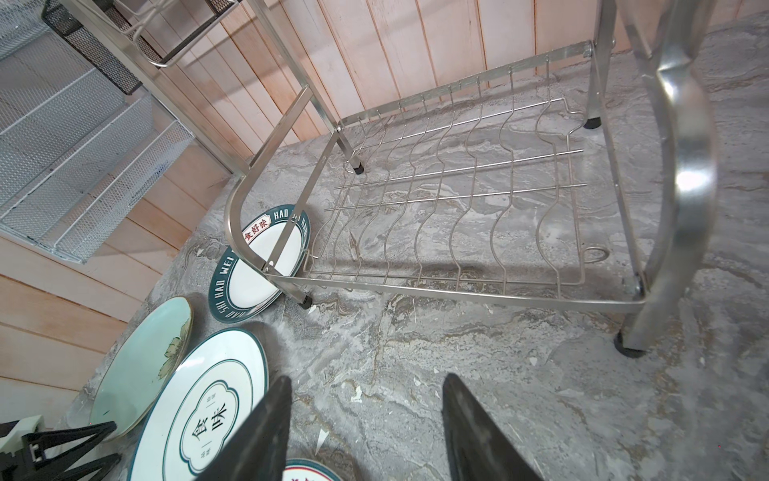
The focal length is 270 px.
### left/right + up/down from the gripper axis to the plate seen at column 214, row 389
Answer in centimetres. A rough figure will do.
20cm to the left and 23cm down

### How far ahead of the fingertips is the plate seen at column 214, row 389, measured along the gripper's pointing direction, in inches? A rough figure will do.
6in

